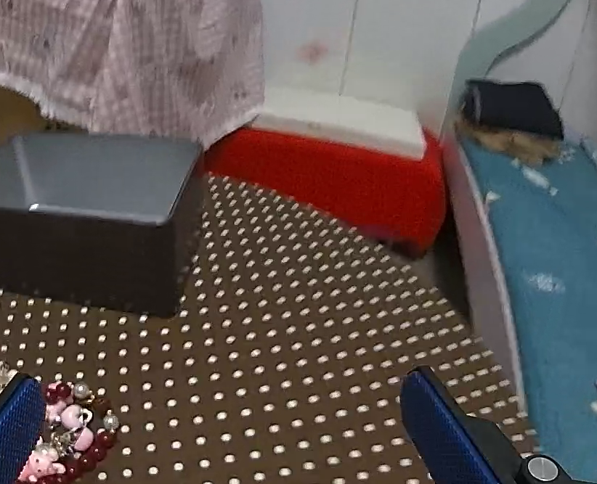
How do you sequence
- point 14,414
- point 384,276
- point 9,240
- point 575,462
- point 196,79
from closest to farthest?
point 14,414 < point 9,240 < point 384,276 < point 575,462 < point 196,79

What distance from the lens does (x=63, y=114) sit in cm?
78.5

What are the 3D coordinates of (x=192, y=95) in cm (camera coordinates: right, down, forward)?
(-25.5, -37.1, 106.5)

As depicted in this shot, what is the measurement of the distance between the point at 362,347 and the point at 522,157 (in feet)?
3.946

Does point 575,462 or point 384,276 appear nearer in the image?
point 384,276

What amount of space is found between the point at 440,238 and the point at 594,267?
74.4 cm

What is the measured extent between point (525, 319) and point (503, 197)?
410 mm

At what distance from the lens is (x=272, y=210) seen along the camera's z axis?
351 millimetres

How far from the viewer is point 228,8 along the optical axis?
1.105 metres

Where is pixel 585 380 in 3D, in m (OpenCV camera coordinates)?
(0.494, 0.220, 0.617)

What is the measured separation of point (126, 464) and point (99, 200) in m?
0.133

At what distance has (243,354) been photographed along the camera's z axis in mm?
239

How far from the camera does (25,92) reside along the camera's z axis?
2.683 feet

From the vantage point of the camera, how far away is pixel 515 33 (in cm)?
125.7

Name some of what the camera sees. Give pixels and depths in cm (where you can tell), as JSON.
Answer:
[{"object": "red bracelet", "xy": [67, 447]}, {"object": "red stool", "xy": [335, 178], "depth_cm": 133.0}, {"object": "box", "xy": [81, 222], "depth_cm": 20.7}]

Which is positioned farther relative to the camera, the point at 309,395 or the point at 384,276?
the point at 384,276

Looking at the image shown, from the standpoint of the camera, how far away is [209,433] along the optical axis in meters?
0.198

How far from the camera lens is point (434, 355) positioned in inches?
10.14
